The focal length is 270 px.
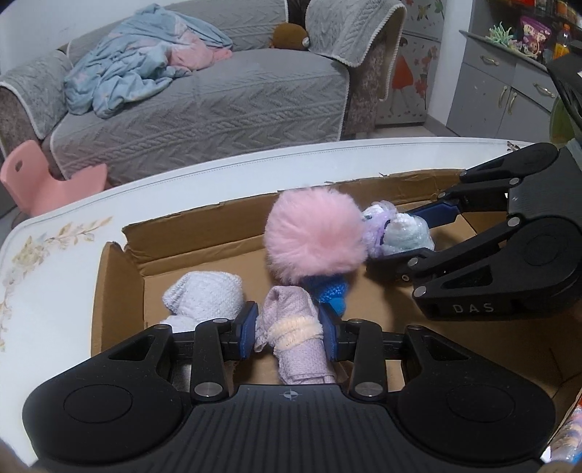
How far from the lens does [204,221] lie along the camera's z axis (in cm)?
18.7

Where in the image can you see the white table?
(55, 262)

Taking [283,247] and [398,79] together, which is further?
[398,79]

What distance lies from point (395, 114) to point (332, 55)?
64.1 cm

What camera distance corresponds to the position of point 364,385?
0.205 ft

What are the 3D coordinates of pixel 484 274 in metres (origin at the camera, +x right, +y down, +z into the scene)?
(0.085, 0.012, 0.097)

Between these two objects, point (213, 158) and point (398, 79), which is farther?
point (398, 79)

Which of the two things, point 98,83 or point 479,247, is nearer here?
point 479,247

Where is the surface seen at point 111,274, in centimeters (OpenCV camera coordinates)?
(-11.8, 1.8, 15.1)

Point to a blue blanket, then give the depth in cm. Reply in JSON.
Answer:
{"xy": [127, 69], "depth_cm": 69.3}

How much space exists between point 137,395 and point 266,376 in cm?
10.9

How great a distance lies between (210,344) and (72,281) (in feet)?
0.683

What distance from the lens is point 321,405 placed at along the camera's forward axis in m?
0.055

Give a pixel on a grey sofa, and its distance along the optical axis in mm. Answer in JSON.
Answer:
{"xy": [204, 109], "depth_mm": 802}

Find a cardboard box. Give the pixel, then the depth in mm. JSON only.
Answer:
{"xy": [120, 287], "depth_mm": 156}

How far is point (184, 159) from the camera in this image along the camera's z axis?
0.904m

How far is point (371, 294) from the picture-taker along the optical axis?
186mm

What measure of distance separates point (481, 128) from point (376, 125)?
0.591m

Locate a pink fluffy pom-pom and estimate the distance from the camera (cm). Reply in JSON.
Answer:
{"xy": [315, 237], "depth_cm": 15.6}

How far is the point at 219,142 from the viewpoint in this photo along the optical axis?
36.02 inches

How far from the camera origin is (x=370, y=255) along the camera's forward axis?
7.31 inches

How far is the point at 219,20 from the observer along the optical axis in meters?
0.962
